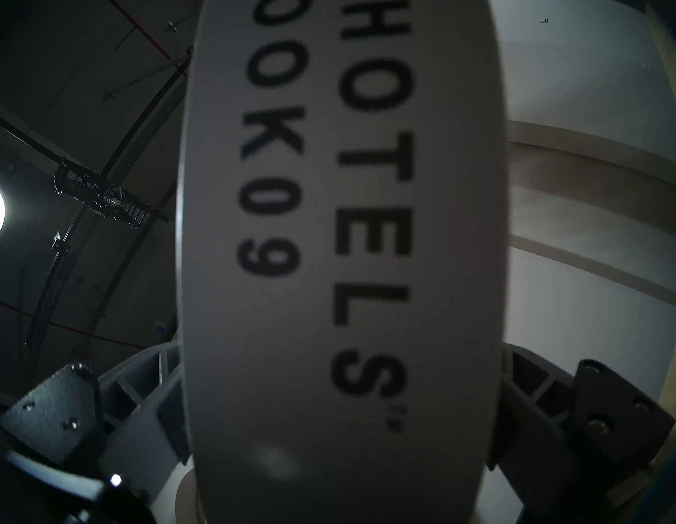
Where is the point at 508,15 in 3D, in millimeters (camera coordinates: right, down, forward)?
(1634, -2343, 1983)

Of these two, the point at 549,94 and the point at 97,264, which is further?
the point at 97,264

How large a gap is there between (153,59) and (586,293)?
5.045 m

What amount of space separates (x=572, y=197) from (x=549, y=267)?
1.796 ft

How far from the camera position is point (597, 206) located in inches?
47.66

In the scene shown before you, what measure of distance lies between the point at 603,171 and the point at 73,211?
4621 mm

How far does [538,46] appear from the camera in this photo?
4.909 feet

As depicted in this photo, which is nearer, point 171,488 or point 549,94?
point 549,94

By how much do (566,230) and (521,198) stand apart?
0.303 m

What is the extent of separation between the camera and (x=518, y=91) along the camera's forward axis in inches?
57.36

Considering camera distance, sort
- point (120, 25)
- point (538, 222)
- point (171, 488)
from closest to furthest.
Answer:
point (538, 222) → point (171, 488) → point (120, 25)

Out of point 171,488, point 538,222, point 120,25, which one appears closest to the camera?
point 538,222

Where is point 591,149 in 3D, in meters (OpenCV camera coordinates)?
(1.412, -0.619, 1.233)

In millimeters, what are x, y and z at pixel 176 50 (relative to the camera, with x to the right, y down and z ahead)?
(-2285, -2968, 3211)

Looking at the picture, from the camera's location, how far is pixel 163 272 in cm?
357.0

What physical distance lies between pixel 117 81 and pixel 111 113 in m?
0.436

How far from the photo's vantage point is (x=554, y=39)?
1669mm

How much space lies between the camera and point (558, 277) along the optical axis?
3.491ft

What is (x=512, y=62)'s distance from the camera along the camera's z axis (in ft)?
5.097

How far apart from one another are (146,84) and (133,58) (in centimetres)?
41.1

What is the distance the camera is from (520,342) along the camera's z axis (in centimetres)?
105.7

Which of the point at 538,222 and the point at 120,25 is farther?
the point at 120,25

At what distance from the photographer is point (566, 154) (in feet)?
4.508
